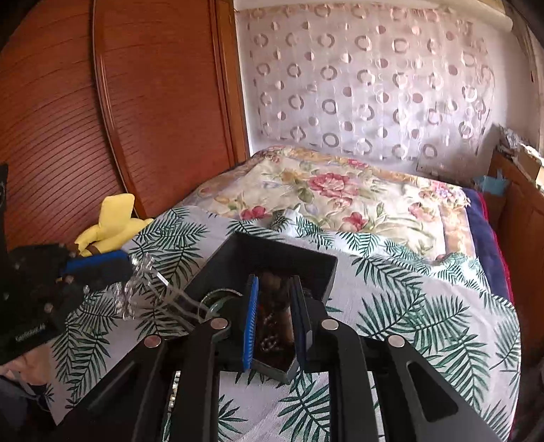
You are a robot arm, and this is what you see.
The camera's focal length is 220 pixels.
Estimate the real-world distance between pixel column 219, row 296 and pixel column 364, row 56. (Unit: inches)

77.7

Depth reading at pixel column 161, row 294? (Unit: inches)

10.3

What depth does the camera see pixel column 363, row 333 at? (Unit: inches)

7.6

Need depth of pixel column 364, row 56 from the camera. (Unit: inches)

50.8

